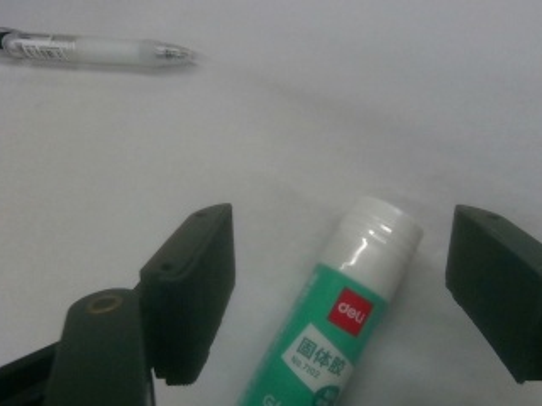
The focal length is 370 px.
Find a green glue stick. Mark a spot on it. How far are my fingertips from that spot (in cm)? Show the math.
Where the fingertips would meet: pixel (336, 231), depth: about 11.2 cm
Green glue stick: pixel (309, 361), depth: about 9.8 cm
Ahead = object depth - fingertip depth = 9.8 - 11.2 = -1.4 cm
Right of the fingertips: about -0.8 cm
Down from the fingertips: about 3.3 cm
Straight-line distance = sqrt(ahead^2 + right^2 + down^2) = sqrt((-1.4)^2 + (-0.8)^2 + 3.3^2) = 3.7 cm
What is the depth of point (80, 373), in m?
0.049
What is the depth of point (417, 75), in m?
0.154
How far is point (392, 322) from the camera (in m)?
0.124
